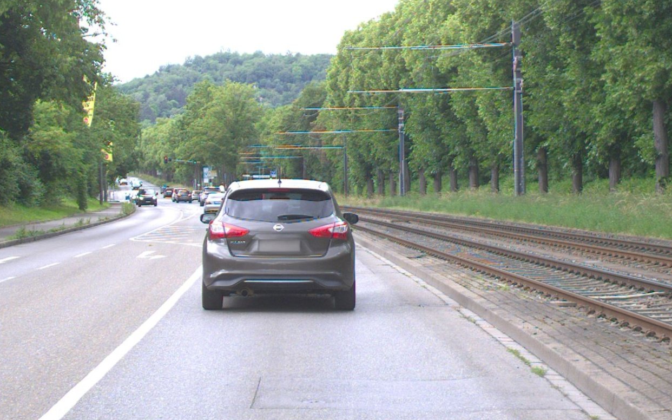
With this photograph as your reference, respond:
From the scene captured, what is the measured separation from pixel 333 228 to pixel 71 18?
42.1m

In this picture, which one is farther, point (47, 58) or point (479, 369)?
point (47, 58)

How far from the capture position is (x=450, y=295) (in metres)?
24.6

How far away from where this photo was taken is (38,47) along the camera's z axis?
61.9 meters

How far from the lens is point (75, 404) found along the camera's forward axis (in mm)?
12224

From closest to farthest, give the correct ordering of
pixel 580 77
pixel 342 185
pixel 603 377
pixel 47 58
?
pixel 603 377 < pixel 342 185 < pixel 47 58 < pixel 580 77

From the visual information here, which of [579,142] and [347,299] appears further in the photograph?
[579,142]

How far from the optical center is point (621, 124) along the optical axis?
69402mm

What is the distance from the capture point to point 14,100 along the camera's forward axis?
2453 inches

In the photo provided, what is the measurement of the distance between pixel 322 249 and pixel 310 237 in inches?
7.0

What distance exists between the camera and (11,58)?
209 ft

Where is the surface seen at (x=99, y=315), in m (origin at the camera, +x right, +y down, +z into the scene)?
(-2.61, 1.16, 20.42)

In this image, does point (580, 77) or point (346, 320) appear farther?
point (580, 77)

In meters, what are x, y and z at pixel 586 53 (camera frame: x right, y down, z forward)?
(9.81, -6.07, 72.69)

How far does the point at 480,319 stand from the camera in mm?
20220

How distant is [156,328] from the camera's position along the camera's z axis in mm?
18693

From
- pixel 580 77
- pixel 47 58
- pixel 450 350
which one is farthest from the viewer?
pixel 580 77

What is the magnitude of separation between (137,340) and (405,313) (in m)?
4.61

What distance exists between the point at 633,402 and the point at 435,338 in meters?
6.06

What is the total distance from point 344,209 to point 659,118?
4881 cm

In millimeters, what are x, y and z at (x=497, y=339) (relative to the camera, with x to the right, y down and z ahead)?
(1531, 1215, 17601)

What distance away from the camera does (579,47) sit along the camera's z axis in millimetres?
73383

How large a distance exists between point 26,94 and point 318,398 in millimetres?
50996
